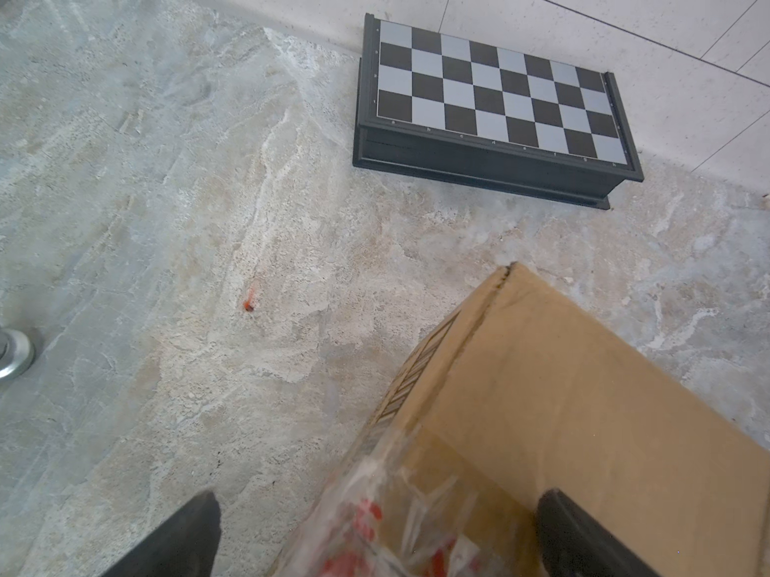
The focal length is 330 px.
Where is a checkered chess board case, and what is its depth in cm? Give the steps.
Position in the image: (470, 112)
Edge pixels: (358, 89), (631, 136)
Apparent span = sqrt((631 - 358)^2 + (136 - 89)^2) = 277 px
Actual span ≈ 24.7 cm
Distance from the camera = focal length * actual span / apparent span = 330 * 24.7 / 277 = 29.4 cm
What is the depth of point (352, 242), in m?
0.26
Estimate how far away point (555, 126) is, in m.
0.29
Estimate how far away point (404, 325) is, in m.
0.24
